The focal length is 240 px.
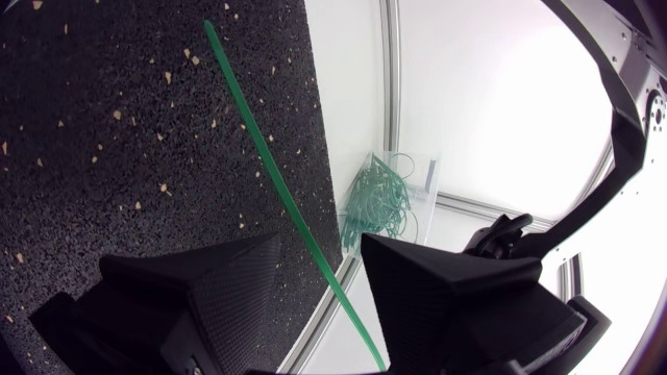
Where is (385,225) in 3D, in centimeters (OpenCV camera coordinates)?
(10.7, 8.6, 39.6)

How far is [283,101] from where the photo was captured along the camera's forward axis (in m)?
0.220

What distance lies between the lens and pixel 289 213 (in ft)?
0.893

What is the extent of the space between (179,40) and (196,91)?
0.038 m

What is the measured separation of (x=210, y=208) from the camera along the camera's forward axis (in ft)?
0.551

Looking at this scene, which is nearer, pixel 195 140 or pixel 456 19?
pixel 195 140

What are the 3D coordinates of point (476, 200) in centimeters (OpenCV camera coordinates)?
(53.1, 8.6, 69.6)

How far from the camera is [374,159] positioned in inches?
21.72

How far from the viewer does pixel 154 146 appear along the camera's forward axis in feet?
0.381

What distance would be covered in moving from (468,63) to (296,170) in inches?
20.20

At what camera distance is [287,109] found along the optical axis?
0.228 m

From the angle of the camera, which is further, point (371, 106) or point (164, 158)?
point (371, 106)

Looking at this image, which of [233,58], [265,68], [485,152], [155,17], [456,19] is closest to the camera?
[155,17]

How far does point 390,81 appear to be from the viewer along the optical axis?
56.8cm

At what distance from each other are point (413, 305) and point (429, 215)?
0.346 meters

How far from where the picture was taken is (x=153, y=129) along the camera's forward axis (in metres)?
0.113

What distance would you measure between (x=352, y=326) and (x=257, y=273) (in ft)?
1.827

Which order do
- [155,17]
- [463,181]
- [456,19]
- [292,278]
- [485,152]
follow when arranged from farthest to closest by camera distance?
1. [463,181]
2. [485,152]
3. [456,19]
4. [292,278]
5. [155,17]

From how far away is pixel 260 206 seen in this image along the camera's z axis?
224 mm

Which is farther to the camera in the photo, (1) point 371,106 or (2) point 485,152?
(2) point 485,152

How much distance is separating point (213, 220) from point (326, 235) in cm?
26.3

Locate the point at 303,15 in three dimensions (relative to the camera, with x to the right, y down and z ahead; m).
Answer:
(-0.021, -0.167, 0.204)

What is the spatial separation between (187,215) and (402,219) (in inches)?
13.54
